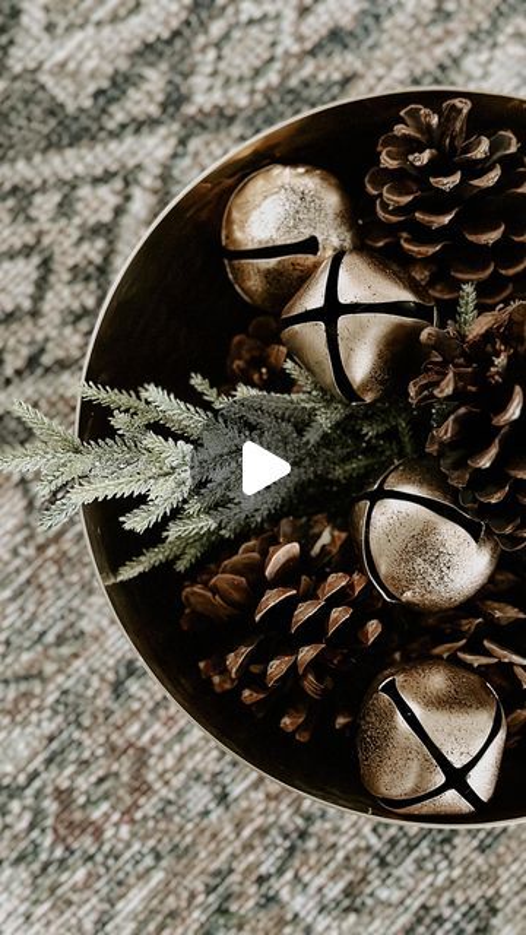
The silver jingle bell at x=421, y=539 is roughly 4.7 cm across.
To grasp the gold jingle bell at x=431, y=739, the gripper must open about 5.0 cm.
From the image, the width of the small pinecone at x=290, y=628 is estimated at 6.3 cm.
